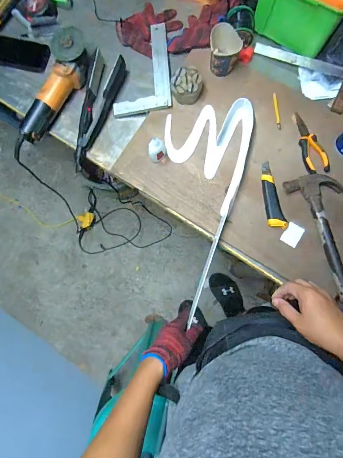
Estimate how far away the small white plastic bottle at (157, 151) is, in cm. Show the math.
Opposite edges: (156, 137), (156, 163)
Physical size across the view ≈ 6.0 cm
Apparent size = 163 - 137 = 26 px
Focal length ≈ 300 px
Distance from the camera = focal length · physical size / apparent size = 300 · 6.0 / 26 = 69.2 cm
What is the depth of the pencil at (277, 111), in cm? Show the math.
Opposite edges: (274, 92), (279, 130)
Physical size across the view ≈ 9.4 cm
Apparent size = √((279 - 274)² + (130 - 92)²) = 38 px
Distance from the camera = focal length · physical size / apparent size = 300 · 9.4 / 38 = 74.2 cm
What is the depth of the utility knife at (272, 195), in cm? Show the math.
Opposite edges: (263, 163), (284, 229)
Physical size across the view ≈ 16.3 cm
Apparent size = √((284 - 263)² + (229 - 163)²) = 69 px
Distance from the camera = focal length · physical size / apparent size = 300 · 16.3 / 69 = 70.9 cm
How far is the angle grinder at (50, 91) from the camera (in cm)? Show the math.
Opposite edges: (75, 27), (32, 143)
Physical size across the view ≈ 30.8 cm
Apparent size = √((75 - 32)² + (143 - 27)²) = 124 px
Distance from the camera = focal length · physical size / apparent size = 300 · 30.8 / 124 = 74.5 cm
